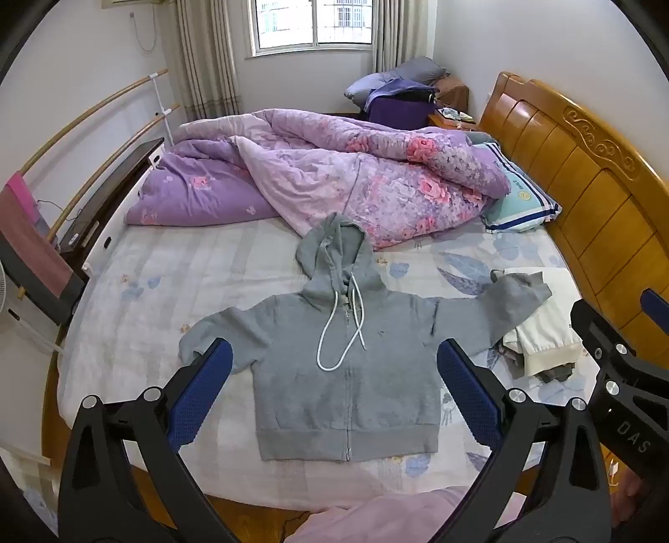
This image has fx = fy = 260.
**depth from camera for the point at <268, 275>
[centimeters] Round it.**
76 centimeters, roughly.

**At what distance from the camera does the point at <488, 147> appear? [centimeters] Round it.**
Depth: 110 centimeters.

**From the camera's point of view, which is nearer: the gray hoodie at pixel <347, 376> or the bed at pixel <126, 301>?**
The gray hoodie is closer to the camera.

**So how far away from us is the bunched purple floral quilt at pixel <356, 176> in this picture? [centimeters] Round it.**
85 centimeters.

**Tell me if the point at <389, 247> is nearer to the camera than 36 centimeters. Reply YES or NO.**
NO.

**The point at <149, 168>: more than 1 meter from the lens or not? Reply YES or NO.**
YES.

